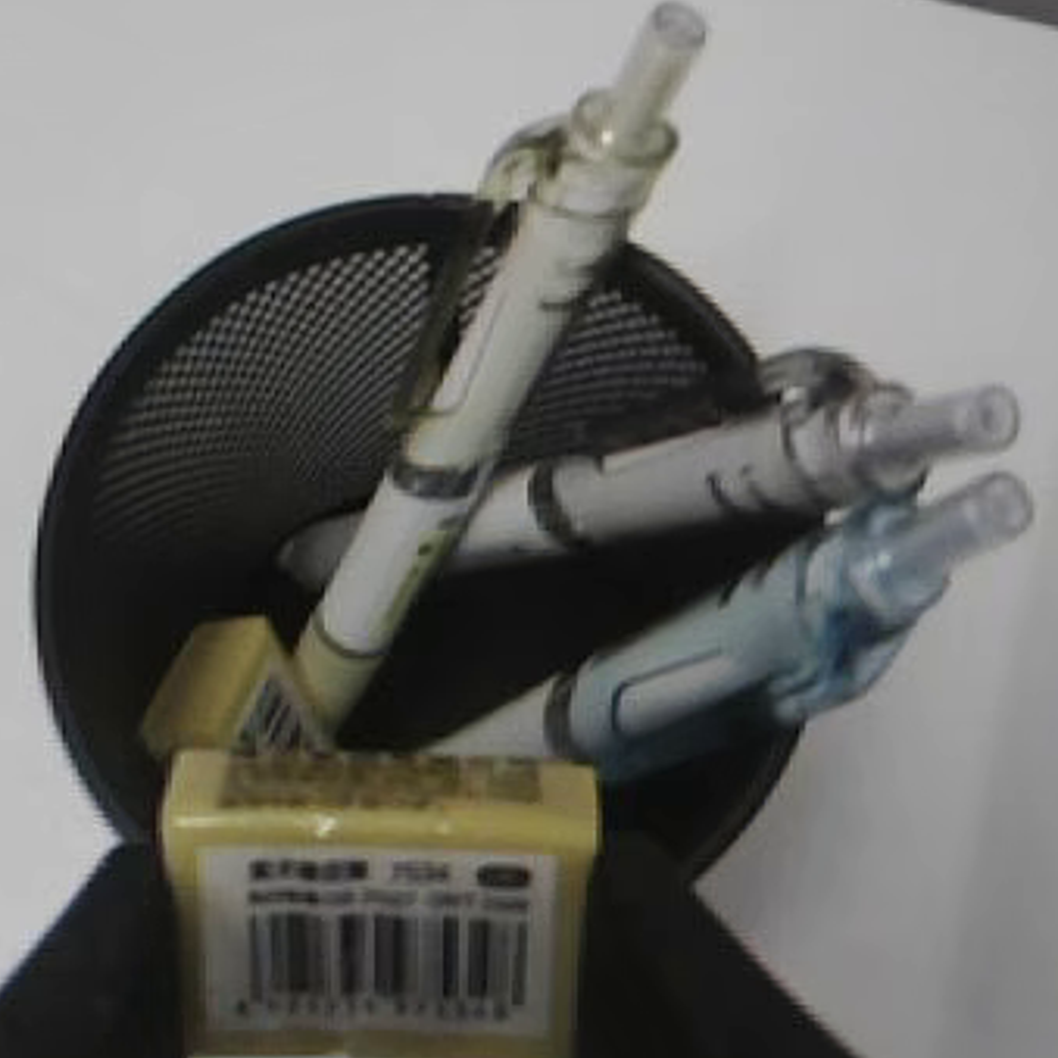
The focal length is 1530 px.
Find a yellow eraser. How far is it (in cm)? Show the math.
Pixel: (376, 906)
Edge pixels: (175, 898), (581, 916)
Span in pixels = √((581 - 175)² + (916 - 898)²) = 406 px
Real span ≈ 2.9 cm
Depth = focal length · real span / span in pixels = 1530 · 2.9 / 406 = 10.9 cm
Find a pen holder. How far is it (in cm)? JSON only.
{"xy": [244, 416], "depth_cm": 19.6}
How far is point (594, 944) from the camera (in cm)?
10.7
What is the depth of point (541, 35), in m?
0.287
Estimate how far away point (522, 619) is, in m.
0.238
